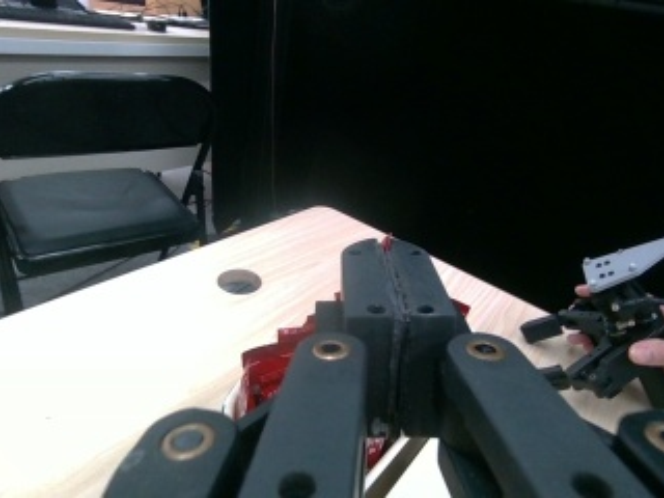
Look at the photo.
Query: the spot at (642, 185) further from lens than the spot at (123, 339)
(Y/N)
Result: Y
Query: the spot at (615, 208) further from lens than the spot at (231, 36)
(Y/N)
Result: N
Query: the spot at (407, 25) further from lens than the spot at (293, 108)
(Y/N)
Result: N
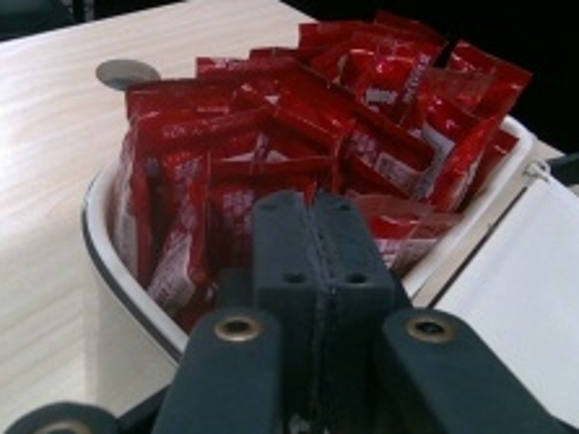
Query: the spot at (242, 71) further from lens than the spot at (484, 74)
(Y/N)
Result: N
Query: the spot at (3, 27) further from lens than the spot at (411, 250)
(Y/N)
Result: Y
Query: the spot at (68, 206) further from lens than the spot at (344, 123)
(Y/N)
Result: Y
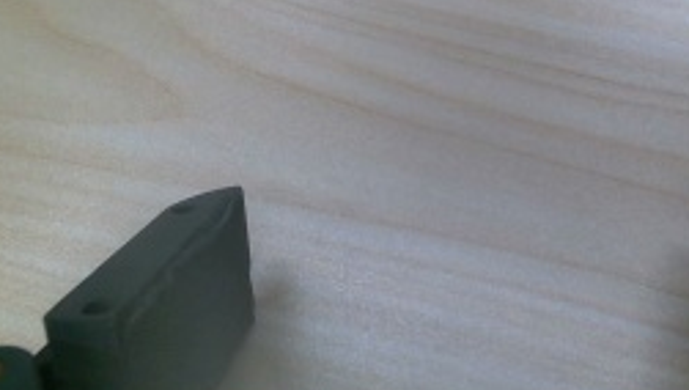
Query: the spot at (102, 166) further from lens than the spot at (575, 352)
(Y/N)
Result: Y
